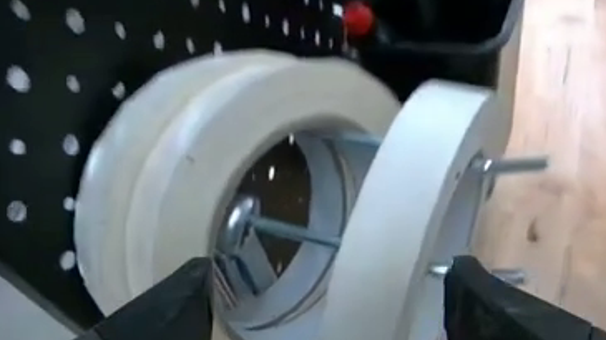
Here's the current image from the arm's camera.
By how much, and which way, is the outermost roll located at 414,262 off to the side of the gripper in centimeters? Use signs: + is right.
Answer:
2.2
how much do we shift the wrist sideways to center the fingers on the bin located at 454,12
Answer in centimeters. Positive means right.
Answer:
9.7
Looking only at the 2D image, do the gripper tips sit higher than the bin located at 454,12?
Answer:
no
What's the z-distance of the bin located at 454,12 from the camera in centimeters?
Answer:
33.8
